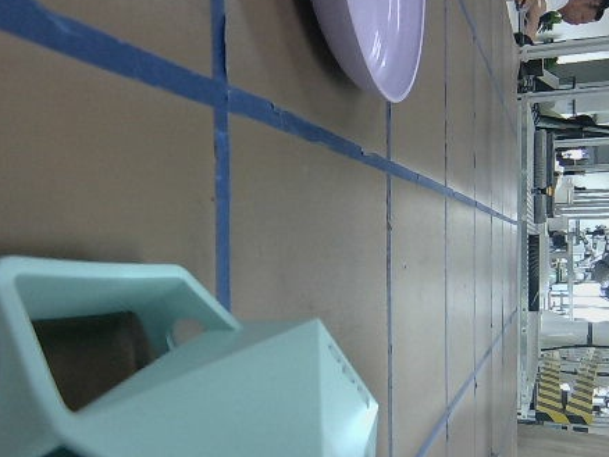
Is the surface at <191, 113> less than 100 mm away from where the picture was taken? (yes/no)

No

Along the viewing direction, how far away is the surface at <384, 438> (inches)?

~17.2 in

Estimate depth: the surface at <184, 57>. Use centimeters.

~21.4 cm

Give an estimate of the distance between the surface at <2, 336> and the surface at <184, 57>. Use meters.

~0.126 m

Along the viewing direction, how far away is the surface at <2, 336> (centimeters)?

~11.4 cm

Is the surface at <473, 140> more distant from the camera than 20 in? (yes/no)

Yes

